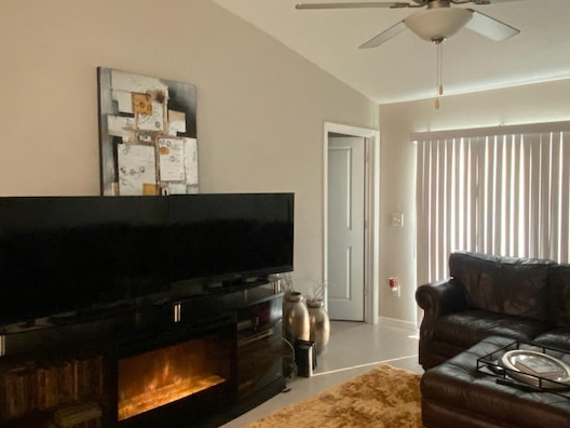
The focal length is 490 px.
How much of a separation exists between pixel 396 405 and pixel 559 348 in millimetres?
1152

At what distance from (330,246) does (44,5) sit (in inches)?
143

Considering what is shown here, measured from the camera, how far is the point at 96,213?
8.72 ft

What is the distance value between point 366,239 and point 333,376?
6.17ft

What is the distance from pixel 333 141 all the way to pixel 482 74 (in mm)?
1762

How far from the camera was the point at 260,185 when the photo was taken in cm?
413

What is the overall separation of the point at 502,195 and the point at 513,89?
97 cm

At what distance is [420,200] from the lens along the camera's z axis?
499 centimetres

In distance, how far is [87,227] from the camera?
103 inches

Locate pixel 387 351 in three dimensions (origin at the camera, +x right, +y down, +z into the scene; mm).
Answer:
(939, 1264, 4471)

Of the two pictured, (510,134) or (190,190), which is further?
(510,134)

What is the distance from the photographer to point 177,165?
3.42 m

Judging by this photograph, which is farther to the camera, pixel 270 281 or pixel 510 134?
pixel 510 134

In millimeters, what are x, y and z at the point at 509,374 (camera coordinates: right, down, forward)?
(1187, 850, 2551)

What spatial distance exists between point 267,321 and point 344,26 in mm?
2313

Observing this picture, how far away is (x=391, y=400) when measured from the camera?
336 centimetres

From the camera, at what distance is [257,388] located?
347 cm

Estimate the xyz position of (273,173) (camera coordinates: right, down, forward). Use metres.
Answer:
(-0.10, -0.35, 4.24)

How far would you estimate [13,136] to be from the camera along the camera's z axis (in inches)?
108

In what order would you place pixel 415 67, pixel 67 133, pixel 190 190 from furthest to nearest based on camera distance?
pixel 415 67 > pixel 190 190 > pixel 67 133

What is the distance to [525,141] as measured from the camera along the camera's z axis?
4.28m

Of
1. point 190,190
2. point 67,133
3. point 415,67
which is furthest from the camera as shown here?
point 415,67

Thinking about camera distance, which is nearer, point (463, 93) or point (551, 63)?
point (551, 63)
